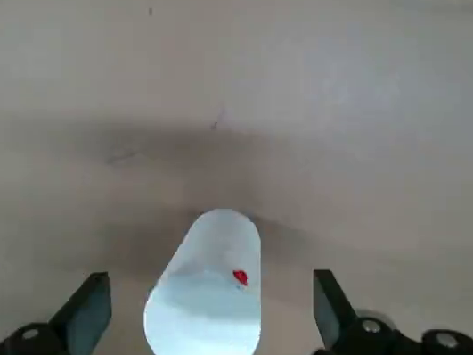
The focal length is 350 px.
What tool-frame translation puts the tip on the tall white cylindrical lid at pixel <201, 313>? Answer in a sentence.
The arm brings its fingertips to the tall white cylindrical lid at pixel <201, 313> by translating the gripper 0.007m left, 0.025m down and 0.009m forward.
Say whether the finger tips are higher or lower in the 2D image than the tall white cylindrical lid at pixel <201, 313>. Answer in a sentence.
In the 2D image, the finger tips appear higher than the tall white cylindrical lid at pixel <201, 313>.
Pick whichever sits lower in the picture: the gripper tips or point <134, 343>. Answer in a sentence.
In the picture, point <134, 343> appears lower than the gripper tips.
